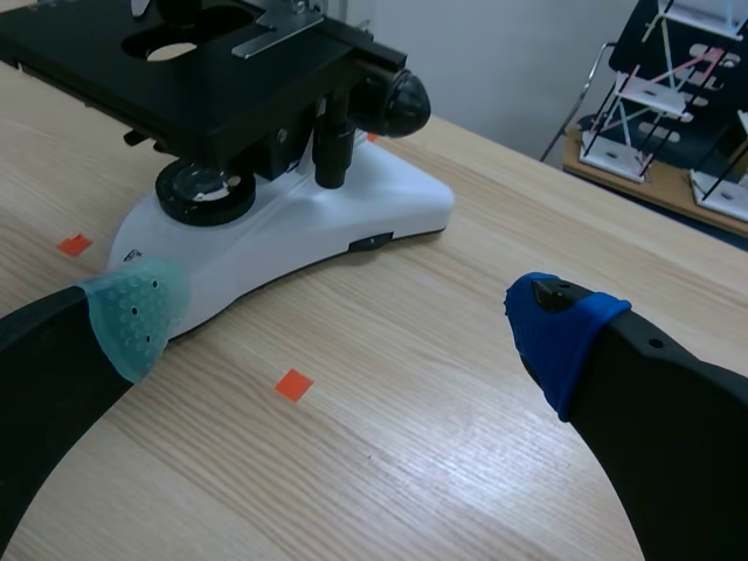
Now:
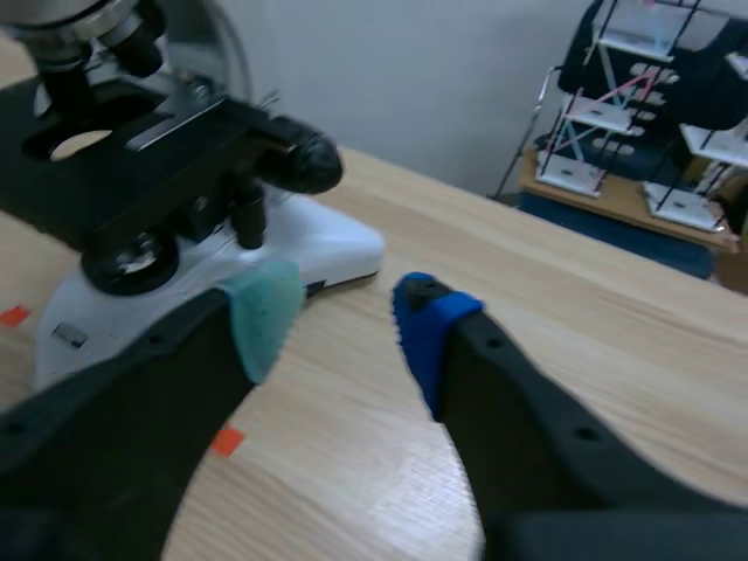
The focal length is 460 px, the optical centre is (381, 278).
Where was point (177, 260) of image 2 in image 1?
[253, 193]
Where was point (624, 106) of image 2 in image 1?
[678, 89]
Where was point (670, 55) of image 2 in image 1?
[738, 34]
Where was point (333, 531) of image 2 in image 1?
[404, 483]
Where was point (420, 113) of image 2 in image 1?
[461, 86]
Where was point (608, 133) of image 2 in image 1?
[658, 117]
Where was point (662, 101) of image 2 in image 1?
[716, 86]
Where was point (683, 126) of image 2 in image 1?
[740, 113]
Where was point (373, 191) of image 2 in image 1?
[434, 149]
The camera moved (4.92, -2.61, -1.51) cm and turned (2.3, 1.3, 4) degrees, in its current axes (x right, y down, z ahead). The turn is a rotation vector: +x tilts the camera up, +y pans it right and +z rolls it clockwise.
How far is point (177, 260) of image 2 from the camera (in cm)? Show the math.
Match in image 1: (253, 193)
Lens distortion: small
Without the rotation = (253, 193) rotated by (-2.3, -1.3, -4) degrees = (238, 221)
Parallax in x = 238 - 177 = 61 px
Pixels from centre = 238 - 381 = -143 px
Depth = (focal length × move right - pixels from centre × move ahead) / parallax = (460 × 4.92 - (-143) × (-1.51)) / 61 = (2263.2 - 215.93) / 61 = 2047.27 / 61 = 33.6 cm
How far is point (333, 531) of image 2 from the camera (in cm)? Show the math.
Match in image 1: (404, 483)
Lens distortion: small
Without the rotation = (404, 483) rotated by (-2.3, -1.3, -4) degrees = (409, 503)
Parallax in x = 409 - 333 = 76 px
Pixels from centre = 409 - 381 = 28 px
Depth = (focal length × move right - pixels from centre × move ahead) / parallax = (460 × 4.92 - 28 × (-1.51)) / 76 = (2263.2 - (-42.28)) / 76 = 2305.48 / 76 = 30.3 cm
